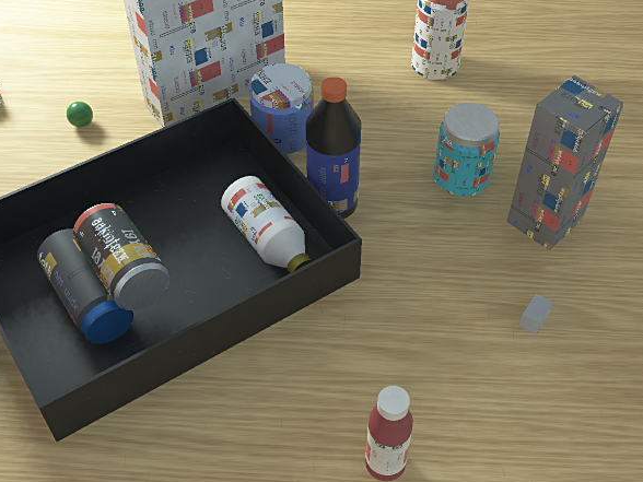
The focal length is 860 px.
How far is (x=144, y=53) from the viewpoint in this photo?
3.780 feet

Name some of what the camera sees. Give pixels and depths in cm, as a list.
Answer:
- bottle (388, 434): 82.6 cm
- box (562, 160): 99.0 cm
- jar (466, 149): 108.7 cm

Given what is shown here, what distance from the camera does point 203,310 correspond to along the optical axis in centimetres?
103.6

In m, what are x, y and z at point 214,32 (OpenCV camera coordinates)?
(-0.145, -0.283, 1.172)

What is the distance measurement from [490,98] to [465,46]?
4.97 inches

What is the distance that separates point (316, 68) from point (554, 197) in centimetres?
46.2

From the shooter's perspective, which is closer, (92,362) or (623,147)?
(92,362)

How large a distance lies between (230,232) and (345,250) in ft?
0.594

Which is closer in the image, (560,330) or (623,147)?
(560,330)

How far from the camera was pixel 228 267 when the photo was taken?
1.078 m

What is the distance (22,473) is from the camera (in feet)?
2.980

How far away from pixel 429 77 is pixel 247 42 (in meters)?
0.281

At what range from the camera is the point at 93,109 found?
1.267 meters

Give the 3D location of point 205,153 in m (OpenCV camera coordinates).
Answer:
(-0.162, -0.122, 1.205)

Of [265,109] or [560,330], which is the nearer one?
[560,330]

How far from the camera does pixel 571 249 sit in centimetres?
109.9

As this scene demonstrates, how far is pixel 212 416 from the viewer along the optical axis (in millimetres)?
950

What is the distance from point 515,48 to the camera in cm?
135.7
